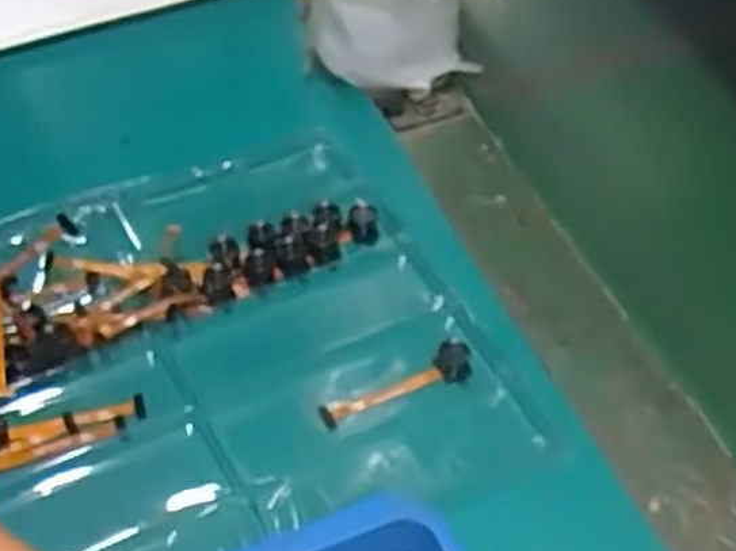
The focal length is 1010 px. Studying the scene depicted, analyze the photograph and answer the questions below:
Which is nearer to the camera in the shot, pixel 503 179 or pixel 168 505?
pixel 168 505

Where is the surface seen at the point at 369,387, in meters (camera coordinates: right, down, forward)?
(0.001, 0.049, 0.429)

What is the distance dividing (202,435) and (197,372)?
32 mm

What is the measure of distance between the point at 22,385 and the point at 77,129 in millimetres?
174

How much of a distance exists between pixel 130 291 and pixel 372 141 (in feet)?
0.496

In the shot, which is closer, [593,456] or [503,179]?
[593,456]

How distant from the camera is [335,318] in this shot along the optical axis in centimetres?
44.6

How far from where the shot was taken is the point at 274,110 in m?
0.530

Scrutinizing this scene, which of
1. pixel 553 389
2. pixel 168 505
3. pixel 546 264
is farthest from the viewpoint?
pixel 546 264

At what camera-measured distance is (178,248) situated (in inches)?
18.91

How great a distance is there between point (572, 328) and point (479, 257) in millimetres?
62

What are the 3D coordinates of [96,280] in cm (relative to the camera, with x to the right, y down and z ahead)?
(-12.1, 0.3, 44.7)

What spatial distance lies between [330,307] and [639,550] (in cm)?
16.7

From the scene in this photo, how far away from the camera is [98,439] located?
404 mm

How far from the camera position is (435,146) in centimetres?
53.6

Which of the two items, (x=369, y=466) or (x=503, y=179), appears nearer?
(x=369, y=466)

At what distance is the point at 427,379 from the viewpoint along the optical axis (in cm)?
43.4

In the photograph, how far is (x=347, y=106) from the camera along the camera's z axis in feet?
1.751

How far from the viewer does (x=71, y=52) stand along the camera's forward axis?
0.565 m

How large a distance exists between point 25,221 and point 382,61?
19.3cm

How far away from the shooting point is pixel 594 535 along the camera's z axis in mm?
390

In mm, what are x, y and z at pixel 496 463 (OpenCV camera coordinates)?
(53, 78, 407)

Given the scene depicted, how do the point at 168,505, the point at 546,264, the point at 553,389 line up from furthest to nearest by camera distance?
1. the point at 546,264
2. the point at 553,389
3. the point at 168,505
